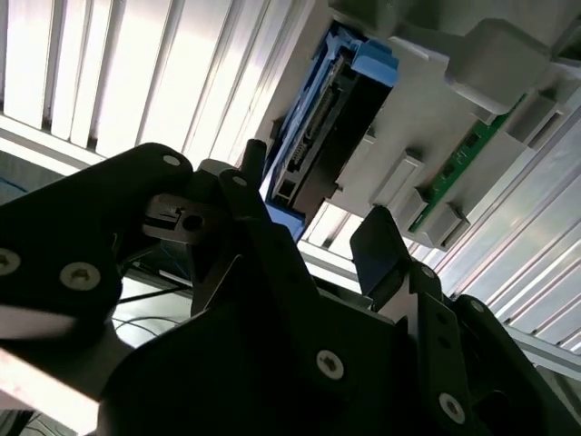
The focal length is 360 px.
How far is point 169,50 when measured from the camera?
276 mm

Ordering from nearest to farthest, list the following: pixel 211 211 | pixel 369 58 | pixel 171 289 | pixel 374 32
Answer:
pixel 211 211, pixel 369 58, pixel 374 32, pixel 171 289

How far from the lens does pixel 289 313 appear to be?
0.070m

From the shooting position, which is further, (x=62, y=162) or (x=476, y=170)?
(x=62, y=162)

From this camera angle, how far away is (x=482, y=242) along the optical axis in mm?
354

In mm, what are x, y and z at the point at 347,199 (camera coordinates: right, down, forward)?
(52, -15, 327)

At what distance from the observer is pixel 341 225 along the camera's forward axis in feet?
1.161

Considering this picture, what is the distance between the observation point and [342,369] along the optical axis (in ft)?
0.213

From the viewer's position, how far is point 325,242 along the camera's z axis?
1.204 ft

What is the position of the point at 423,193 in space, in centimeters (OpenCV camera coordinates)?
(11.9, -2.0, 31.7)

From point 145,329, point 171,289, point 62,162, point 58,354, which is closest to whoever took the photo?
point 58,354

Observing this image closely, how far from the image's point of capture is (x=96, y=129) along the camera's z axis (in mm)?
314

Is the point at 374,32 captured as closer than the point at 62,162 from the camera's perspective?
Yes

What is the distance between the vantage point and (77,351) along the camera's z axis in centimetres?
6.2

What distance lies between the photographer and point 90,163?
13.06 inches

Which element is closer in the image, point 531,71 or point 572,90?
point 531,71

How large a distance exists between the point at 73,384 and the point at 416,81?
11.20 inches

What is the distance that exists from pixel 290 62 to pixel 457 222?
194mm

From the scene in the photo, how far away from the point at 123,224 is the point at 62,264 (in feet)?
0.078

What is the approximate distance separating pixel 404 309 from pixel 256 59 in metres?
0.236

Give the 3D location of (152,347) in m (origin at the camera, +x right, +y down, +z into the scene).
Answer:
(-0.024, 0.023, 0.062)

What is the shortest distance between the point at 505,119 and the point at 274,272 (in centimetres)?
25.2

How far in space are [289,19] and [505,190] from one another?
238 mm
